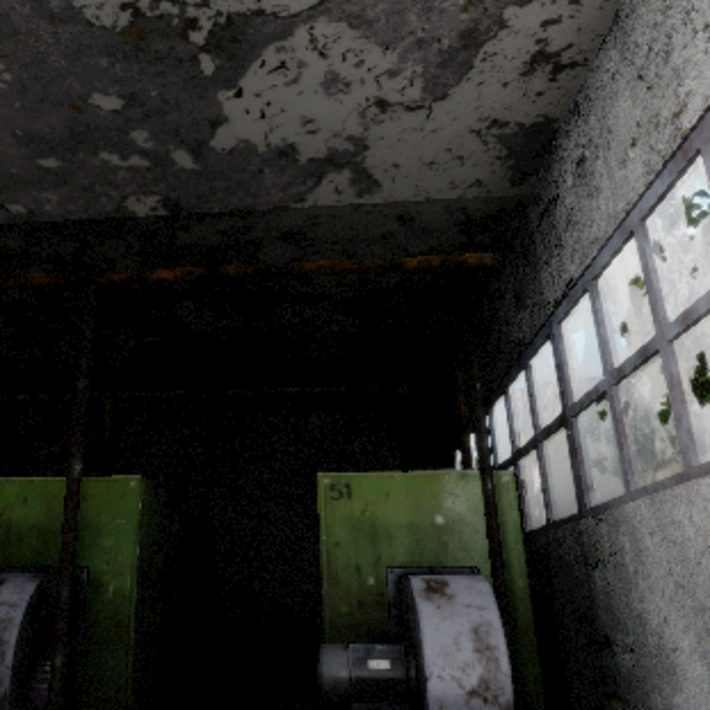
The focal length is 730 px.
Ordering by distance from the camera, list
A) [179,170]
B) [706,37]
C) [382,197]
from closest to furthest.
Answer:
[706,37], [179,170], [382,197]

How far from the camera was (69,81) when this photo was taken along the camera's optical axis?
731 centimetres

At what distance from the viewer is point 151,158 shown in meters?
8.78

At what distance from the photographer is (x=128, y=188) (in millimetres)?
9359

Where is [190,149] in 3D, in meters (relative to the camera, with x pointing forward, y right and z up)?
(8.68, -2.06, 2.54)

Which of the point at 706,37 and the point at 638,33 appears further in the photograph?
the point at 638,33

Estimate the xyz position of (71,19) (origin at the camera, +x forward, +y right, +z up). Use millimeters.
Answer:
(6528, -2727, 3232)

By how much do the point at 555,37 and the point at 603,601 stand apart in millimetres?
5841

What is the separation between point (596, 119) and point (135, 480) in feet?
20.1

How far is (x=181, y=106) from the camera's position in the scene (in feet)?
25.9

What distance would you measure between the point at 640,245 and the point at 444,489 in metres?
3.03

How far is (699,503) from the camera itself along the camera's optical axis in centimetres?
630

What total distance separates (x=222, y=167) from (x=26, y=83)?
2.63m

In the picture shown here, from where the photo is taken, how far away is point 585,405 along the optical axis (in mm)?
8766

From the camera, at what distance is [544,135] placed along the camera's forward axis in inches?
359

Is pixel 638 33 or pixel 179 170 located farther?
pixel 179 170

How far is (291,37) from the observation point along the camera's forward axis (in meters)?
7.10

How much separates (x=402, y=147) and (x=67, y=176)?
430 centimetres

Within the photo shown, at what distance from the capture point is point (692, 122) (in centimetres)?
606

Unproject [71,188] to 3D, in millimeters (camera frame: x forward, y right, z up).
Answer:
(9234, -3829, 2256)

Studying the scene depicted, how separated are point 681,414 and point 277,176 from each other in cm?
542

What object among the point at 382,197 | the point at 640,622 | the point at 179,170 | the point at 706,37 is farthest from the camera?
the point at 382,197

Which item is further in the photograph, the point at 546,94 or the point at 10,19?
the point at 546,94
